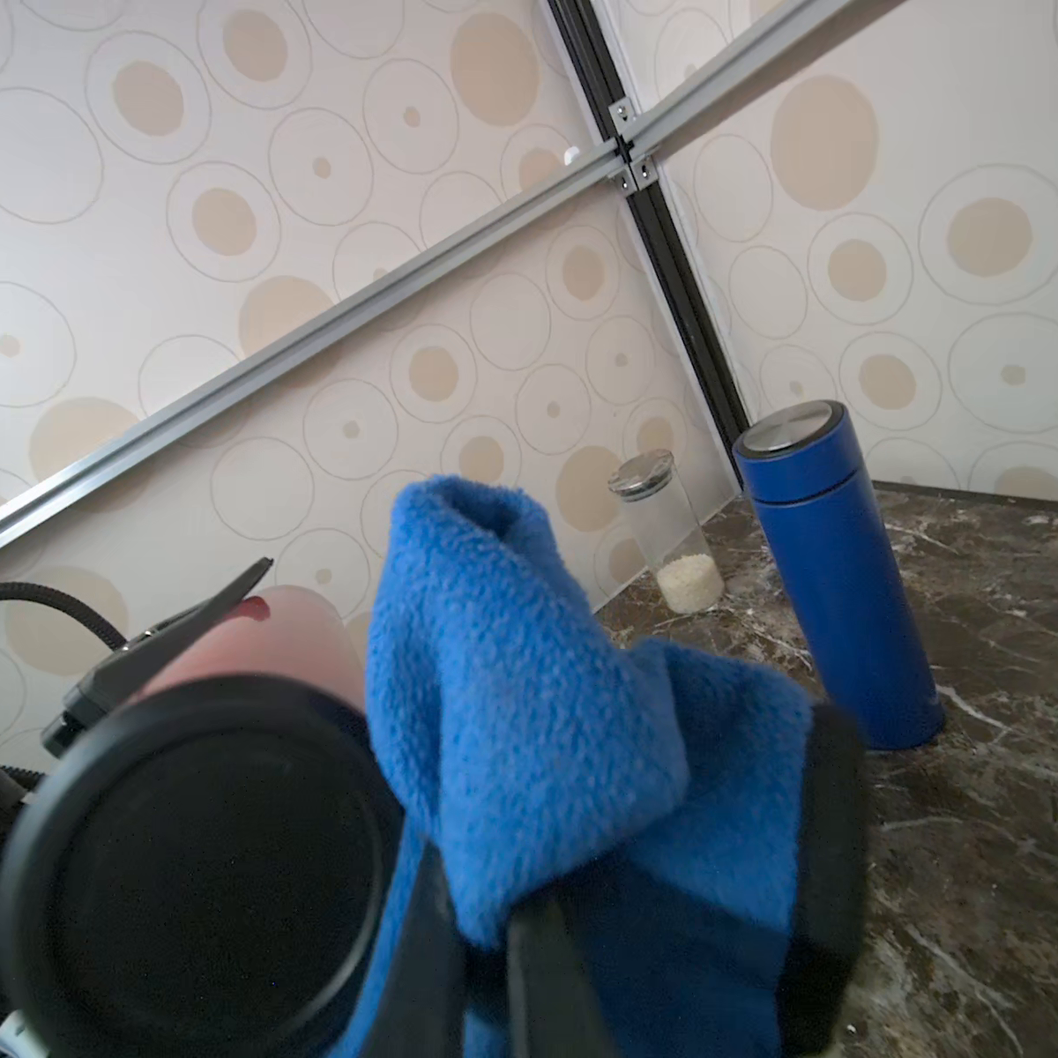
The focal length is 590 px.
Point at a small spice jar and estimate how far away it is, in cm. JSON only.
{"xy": [645, 482], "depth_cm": 56.9}
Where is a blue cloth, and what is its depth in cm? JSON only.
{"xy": [563, 751], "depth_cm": 7.2}
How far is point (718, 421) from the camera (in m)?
0.807
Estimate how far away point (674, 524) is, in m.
0.590
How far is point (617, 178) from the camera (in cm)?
71.7
